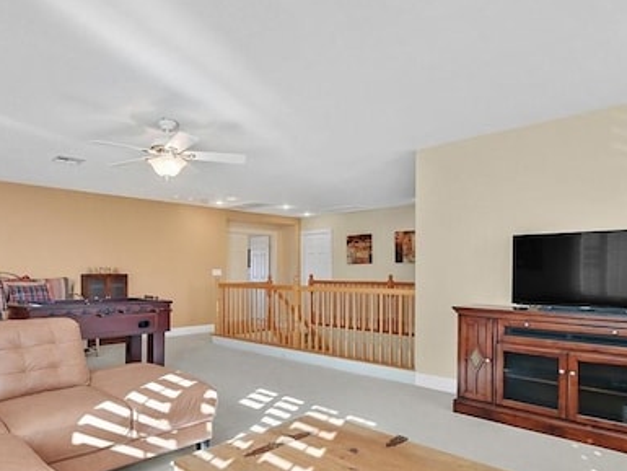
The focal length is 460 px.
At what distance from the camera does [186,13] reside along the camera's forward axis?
2270mm

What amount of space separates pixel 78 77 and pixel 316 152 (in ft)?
8.70

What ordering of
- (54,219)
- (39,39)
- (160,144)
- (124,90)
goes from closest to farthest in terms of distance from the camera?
(39,39)
(124,90)
(160,144)
(54,219)

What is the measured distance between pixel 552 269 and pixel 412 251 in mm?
5174

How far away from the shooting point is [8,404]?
2.19 metres

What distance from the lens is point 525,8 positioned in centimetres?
249

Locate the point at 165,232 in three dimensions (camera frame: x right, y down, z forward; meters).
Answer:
(-2.68, -0.05, 7.99)

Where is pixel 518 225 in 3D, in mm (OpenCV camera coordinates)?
(1707, -59, 4294)

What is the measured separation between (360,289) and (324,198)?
279cm

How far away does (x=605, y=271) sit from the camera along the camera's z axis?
375 centimetres

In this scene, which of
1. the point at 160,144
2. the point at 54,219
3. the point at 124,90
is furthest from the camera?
the point at 54,219

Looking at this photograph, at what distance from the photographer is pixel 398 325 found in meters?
5.55

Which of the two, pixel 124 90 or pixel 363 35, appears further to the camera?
pixel 124 90

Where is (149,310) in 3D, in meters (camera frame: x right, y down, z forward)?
(-1.65, 0.75, 4.38)

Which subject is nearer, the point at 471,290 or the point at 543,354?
the point at 543,354

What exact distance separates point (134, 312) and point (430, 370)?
2.97m

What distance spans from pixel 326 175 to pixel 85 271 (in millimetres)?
4021

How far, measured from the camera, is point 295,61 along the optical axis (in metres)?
2.86

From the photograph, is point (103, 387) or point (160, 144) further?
point (160, 144)

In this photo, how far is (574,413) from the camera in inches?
137

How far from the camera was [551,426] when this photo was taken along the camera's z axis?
352 centimetres

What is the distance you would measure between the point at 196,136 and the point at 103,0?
82.9 inches

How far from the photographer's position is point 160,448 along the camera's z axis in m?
2.48
